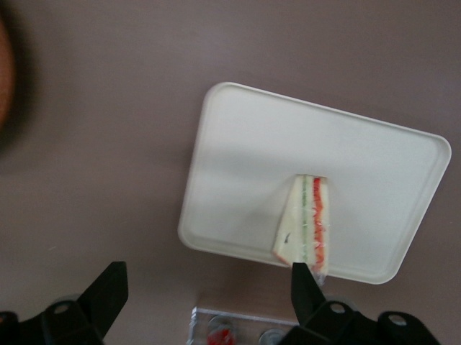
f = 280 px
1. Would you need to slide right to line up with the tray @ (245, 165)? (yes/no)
yes
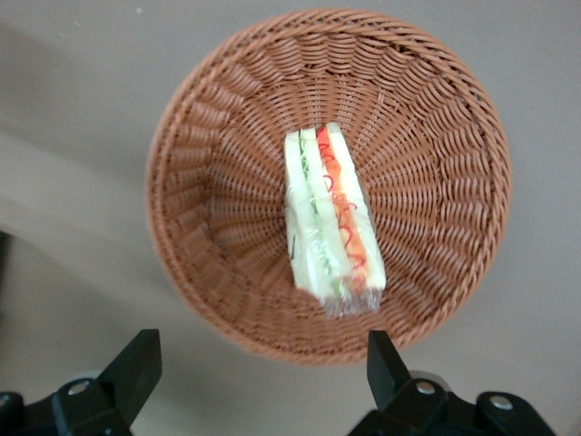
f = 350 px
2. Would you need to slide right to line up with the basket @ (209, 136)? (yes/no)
no
